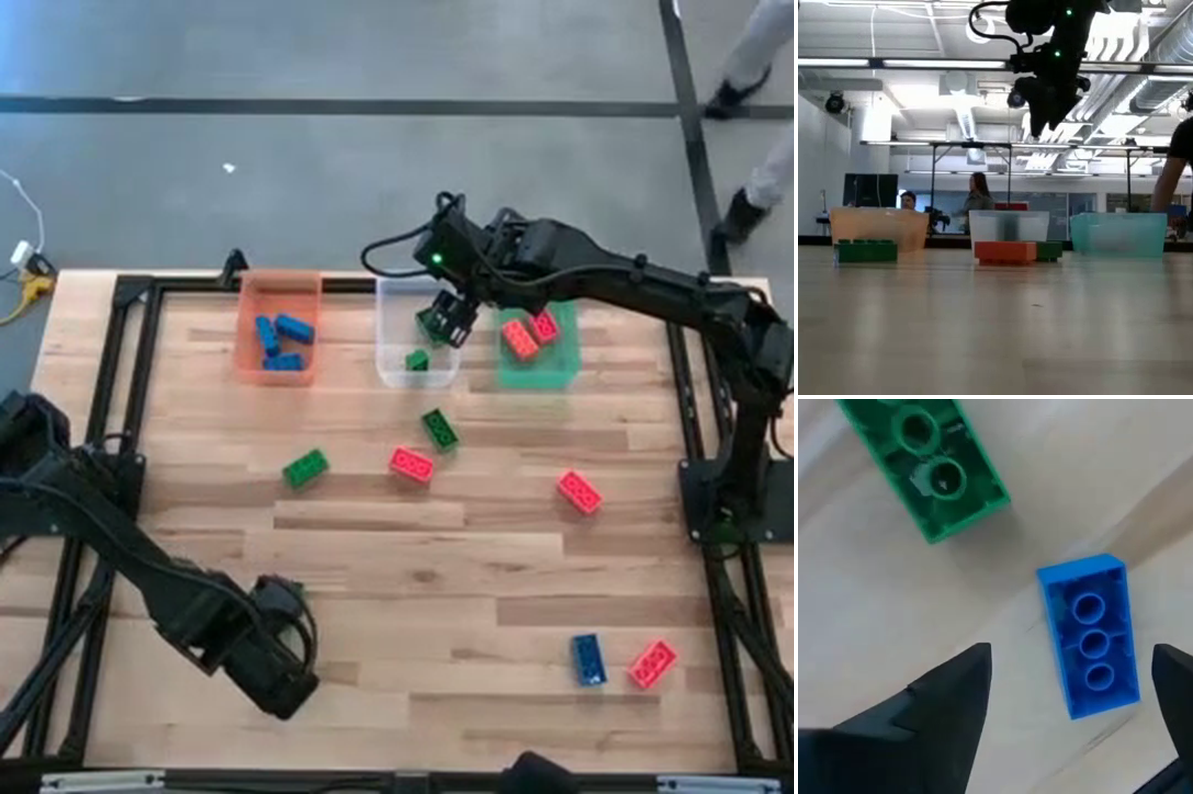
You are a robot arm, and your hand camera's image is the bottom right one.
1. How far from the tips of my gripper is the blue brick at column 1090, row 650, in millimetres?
41 mm
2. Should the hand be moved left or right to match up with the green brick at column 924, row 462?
left
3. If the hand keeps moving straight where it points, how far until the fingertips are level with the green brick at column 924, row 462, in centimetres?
2.6 cm
